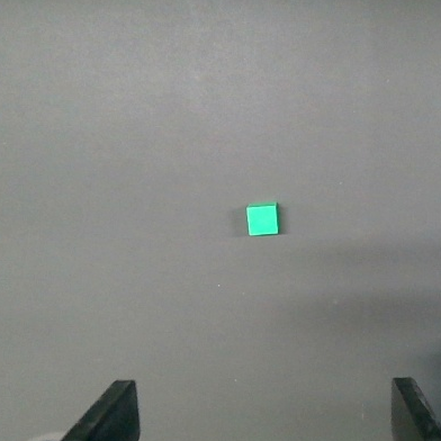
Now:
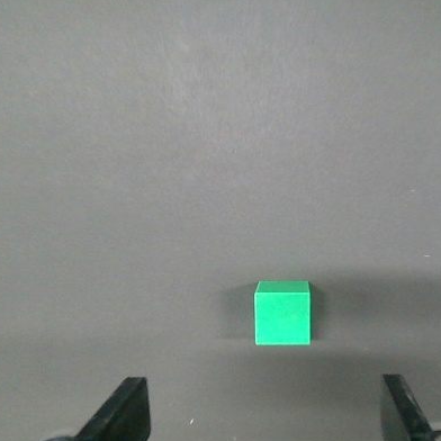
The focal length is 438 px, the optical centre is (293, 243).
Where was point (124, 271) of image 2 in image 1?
[177, 205]
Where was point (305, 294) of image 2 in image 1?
[274, 207]
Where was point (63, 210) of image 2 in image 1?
[141, 174]
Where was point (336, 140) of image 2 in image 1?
[286, 124]
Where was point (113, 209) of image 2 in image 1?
[168, 172]
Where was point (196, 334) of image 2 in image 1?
[219, 237]
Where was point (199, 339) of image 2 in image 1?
[221, 239]
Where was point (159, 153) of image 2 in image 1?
[190, 139]
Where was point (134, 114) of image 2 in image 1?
[175, 118]
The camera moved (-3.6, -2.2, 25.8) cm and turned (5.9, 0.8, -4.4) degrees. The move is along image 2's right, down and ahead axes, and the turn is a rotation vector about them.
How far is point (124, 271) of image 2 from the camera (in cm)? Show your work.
In image 1: (177, 205)
Lens distortion: small
With the camera's turn undone = (177, 205) rotated by (-5.9, -0.8, 4.4) degrees = (173, 241)
Parallax in x = 173 - 124 = 49 px
Pixels from centre = 173 - 293 = -120 px
Depth = (focal length * move right - pixels from centre * move ahead) / parallax = (438 * (-3.6) - (-120) * 25.8) / 49 = (-1576.8 - (-3096)) / 49 = 1519.2 / 49 = 31.0 cm
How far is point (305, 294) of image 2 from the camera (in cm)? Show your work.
In image 1: (274, 207)
Lens distortion: small
With the camera's turn undone = (274, 207) rotated by (-5.9, -0.8, 4.4) degrees = (269, 251)
Parallax in y = 251 - 294 = -43 px
Pixels from centre = 251 - 243 = 8 px
Depth = (focal length * move down - pixels from centre * move ahead) / parallax = (438 * (-2.2) - 8 * 25.8) / (-43) = (-963.6 - 206.4) / (-43) = -1170 / (-43) = 27.2 cm
